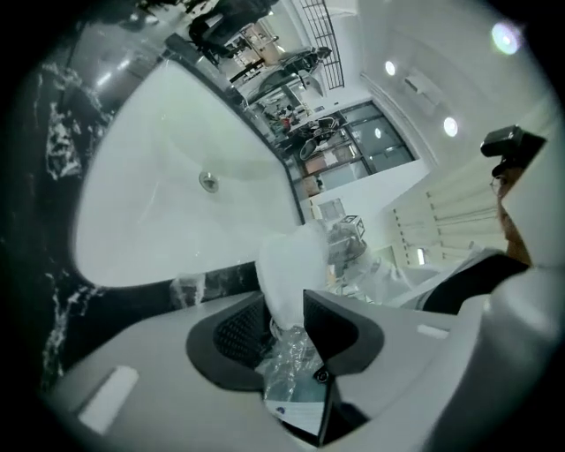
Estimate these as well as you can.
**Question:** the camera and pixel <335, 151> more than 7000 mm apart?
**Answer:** no

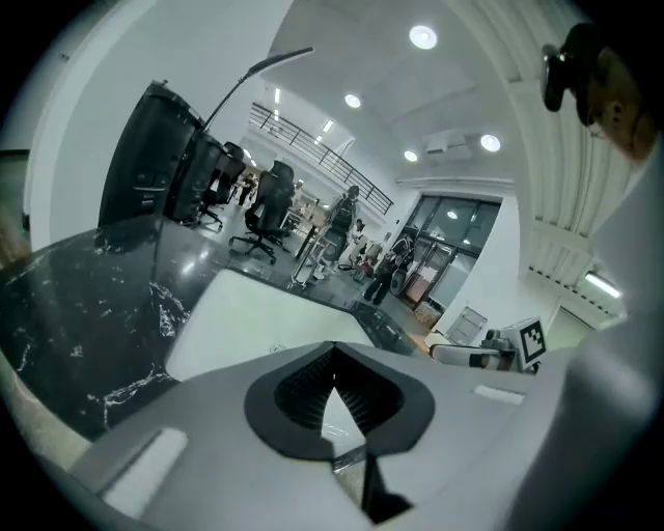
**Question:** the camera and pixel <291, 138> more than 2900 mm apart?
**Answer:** yes

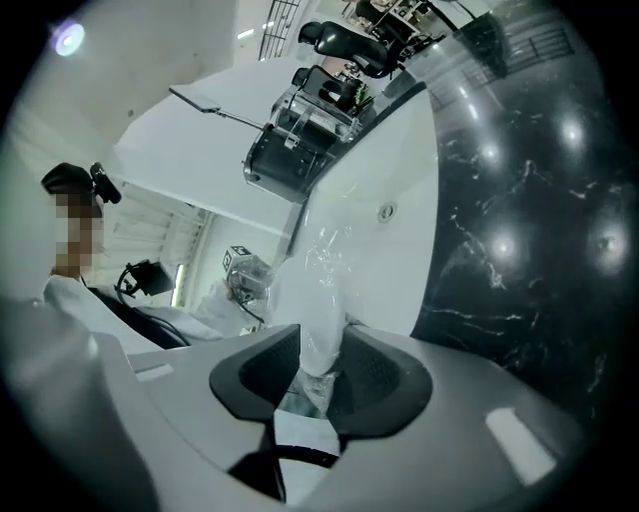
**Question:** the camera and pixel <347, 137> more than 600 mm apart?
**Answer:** no

